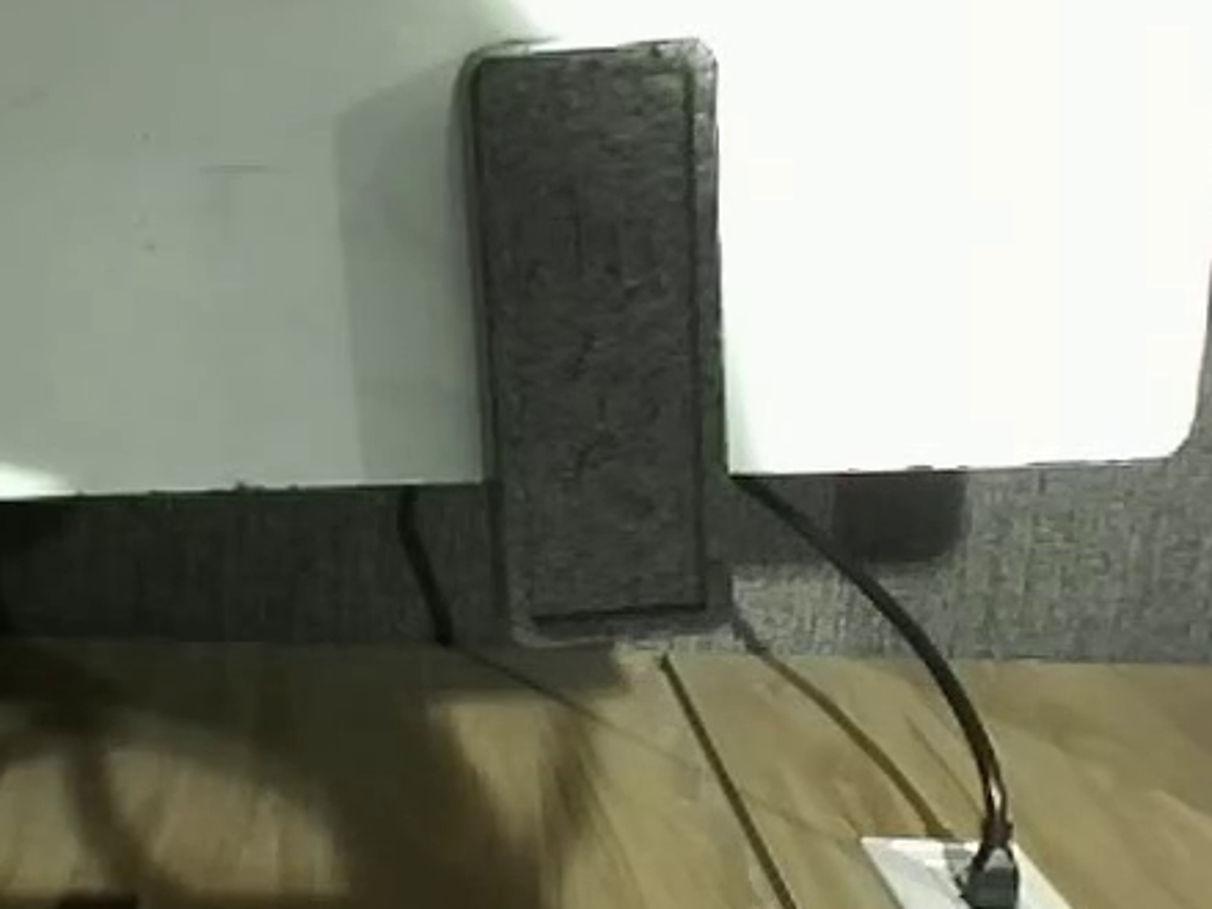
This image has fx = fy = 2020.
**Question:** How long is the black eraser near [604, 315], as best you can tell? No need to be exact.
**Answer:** 126 mm.

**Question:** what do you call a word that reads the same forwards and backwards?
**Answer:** It's called a palindrome.

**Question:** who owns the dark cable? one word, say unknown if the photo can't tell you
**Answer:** Unknown

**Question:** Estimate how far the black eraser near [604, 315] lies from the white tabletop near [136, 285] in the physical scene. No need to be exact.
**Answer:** 104 mm.

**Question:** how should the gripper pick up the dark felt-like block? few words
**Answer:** Grip its long sides gently.

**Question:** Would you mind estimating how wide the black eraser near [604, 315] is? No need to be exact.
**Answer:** 52 mm.

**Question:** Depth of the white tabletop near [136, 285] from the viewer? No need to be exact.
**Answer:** 452 mm.

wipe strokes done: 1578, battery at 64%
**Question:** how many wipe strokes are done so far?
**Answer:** 1578 wipe strokes are done so far.

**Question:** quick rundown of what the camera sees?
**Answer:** A dark grey, felt-like rectangular block sits over the lower edge of a white panel. Below that there's a strip of grey woven-looking material and a wood-look surface with shadows on it. A dark cable runs down to a white plate at the lower right.

